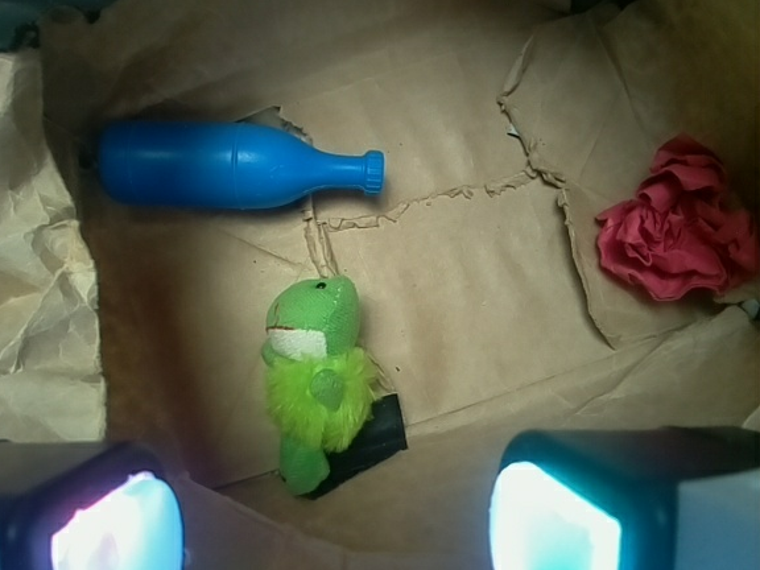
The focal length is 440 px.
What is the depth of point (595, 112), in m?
0.189
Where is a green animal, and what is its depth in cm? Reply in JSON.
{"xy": [314, 370], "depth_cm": 15.3}
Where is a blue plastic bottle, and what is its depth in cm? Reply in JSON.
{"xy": [228, 166], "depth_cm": 16.7}
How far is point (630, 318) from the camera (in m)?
0.179
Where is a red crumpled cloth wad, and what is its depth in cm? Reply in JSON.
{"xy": [681, 222], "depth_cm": 15.2}
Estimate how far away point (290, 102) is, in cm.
19.7
